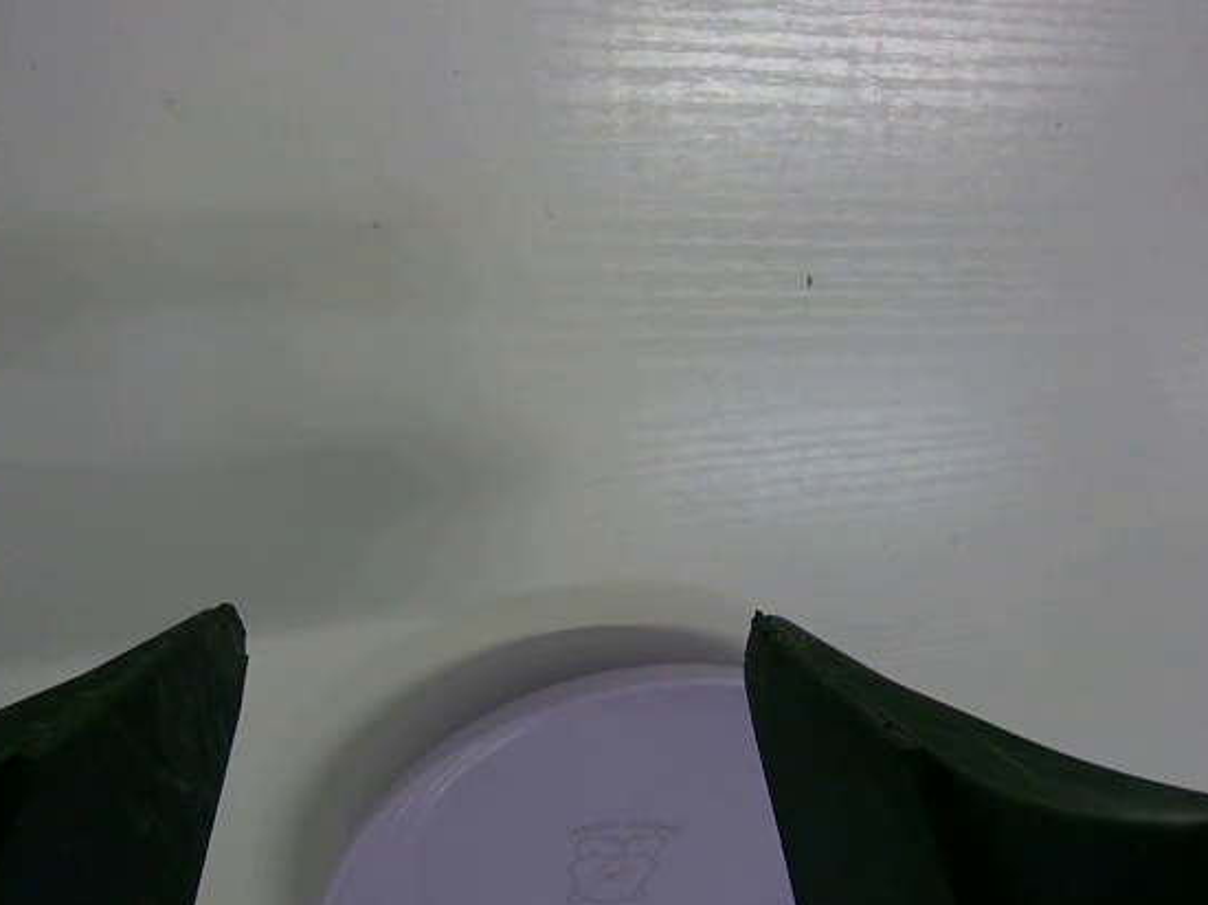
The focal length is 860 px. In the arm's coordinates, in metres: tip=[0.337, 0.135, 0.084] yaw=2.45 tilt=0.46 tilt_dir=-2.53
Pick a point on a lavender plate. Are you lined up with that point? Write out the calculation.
Lavender plate: pixel (567, 884)
Where the gripper would land: (472, 478)
Error right in the picture ~ 0.028 m
Error up in the picture ~ -0.152 m
Picture right, in the arm's axes = (cos(yaw), sin(yaw)) = (cos(2.45), sin(2.45)) = (-0.770, 0.638)
Picture up, in the arm's axes = (-sin(yaw), cos(yaw)) = (-0.638, -0.770)
Move = error right * picture right + error up * picture up = 0.028 * (-0.770, 0.638) + (-0.152) * (-0.638, -0.770) = (0.075, 0.135) m
Goal = tip + move = (0.337, 0.135) + (0.075, 0.135) = (0.412, 0.270) m
Distance to move = sqrt(0.075**2 + 0.135**2) = 0.154 m
Lined up (within 0.02 m)? 0.154 >= 0.02, so no
